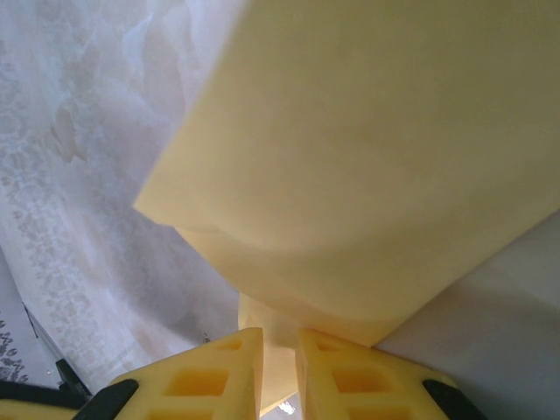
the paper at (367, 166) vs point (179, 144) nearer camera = the paper at (367, 166)
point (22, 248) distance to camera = 0.396 m
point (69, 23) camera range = 0.130 m
